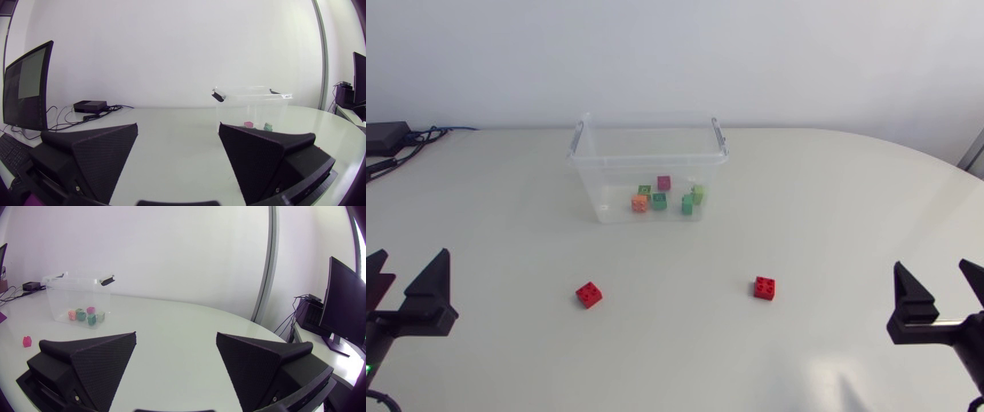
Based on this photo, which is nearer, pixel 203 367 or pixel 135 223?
pixel 203 367

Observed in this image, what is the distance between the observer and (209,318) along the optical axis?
0.63m

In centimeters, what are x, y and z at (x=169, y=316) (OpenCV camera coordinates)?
(-4.0, 6.3, 59.1)

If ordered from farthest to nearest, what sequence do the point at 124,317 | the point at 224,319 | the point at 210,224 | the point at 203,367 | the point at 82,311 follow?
the point at 210,224, the point at 224,319, the point at 124,317, the point at 82,311, the point at 203,367

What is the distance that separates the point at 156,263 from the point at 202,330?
479 millimetres

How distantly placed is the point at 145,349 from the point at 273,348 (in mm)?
349

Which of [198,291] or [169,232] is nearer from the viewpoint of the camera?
[169,232]

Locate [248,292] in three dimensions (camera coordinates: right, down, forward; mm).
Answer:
(519, -72, 857)

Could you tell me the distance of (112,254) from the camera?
2.303ft

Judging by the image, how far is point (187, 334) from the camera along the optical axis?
45.9 centimetres

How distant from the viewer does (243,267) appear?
0.80 meters

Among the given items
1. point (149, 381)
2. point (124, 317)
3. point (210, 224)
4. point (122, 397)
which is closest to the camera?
point (122, 397)

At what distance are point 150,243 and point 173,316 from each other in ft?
1.48

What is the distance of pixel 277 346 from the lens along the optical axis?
4.7cm

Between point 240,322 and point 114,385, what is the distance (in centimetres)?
68.5

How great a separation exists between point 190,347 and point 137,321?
23.8cm

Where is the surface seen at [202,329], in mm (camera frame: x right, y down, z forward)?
(98, 109, 512)

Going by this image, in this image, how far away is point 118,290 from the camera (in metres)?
0.78

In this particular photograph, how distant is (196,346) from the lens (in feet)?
1.30

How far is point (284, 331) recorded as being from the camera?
927mm

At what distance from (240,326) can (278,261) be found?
0.73m

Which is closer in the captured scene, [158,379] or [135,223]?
[158,379]

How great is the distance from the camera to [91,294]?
0.34m
